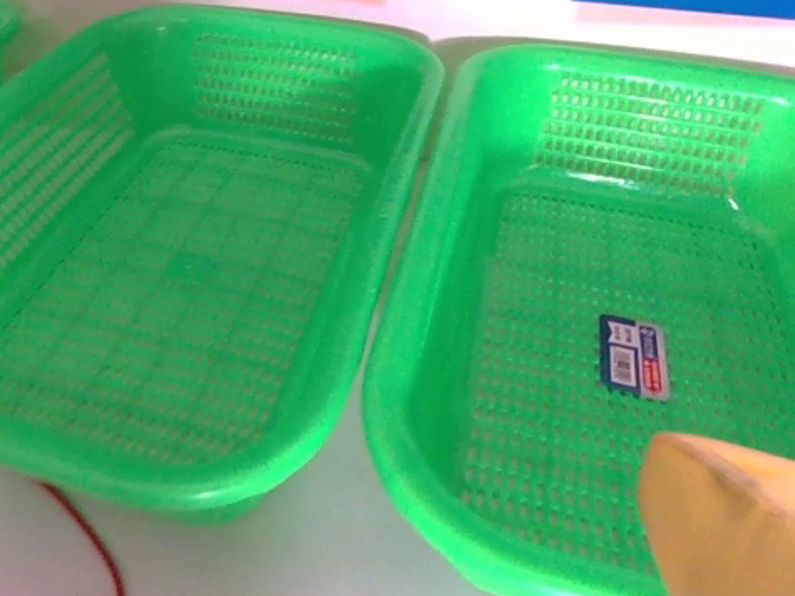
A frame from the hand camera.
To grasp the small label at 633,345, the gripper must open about 4 cm.
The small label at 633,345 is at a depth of 37 cm.
